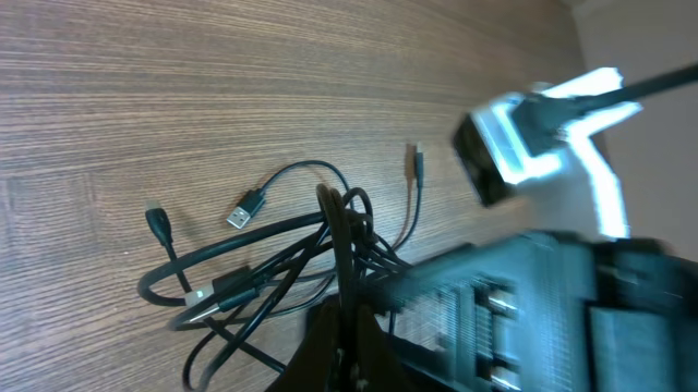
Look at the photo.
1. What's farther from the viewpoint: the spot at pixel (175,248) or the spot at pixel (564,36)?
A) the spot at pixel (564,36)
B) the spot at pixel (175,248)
A
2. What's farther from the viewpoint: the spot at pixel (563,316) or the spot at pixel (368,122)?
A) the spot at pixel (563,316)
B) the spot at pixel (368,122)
B
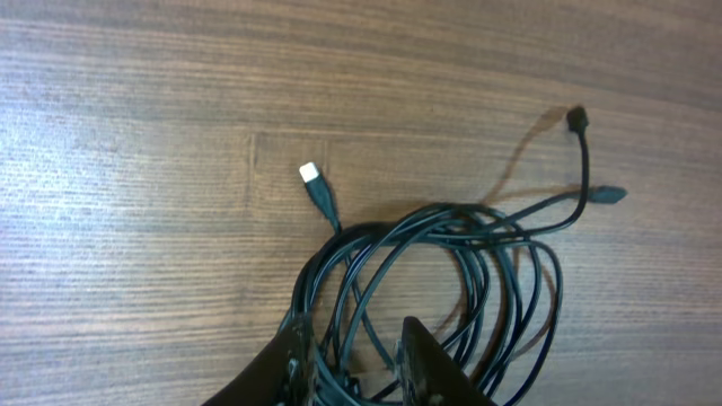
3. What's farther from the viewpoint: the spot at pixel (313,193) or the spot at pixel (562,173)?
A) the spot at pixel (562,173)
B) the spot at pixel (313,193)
A
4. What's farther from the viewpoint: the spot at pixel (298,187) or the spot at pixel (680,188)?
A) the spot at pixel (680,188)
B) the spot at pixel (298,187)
A
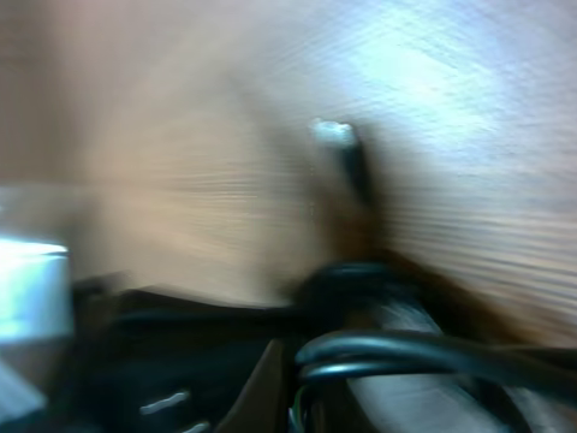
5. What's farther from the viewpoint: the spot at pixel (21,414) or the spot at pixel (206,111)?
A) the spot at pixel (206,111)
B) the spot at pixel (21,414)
A
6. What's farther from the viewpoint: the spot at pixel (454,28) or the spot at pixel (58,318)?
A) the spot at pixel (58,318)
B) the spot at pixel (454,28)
A
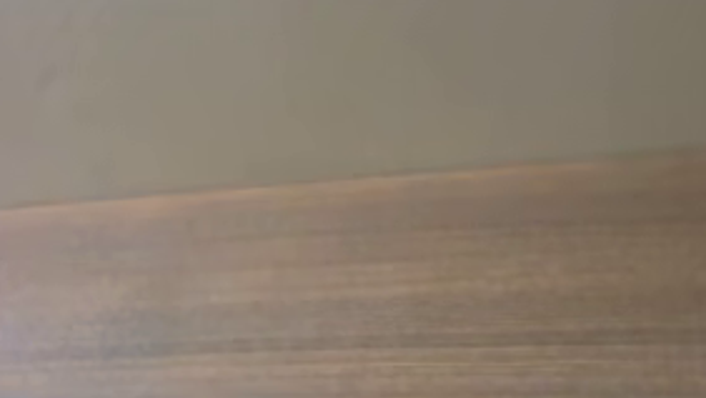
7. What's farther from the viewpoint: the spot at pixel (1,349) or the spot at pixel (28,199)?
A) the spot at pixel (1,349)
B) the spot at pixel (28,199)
B
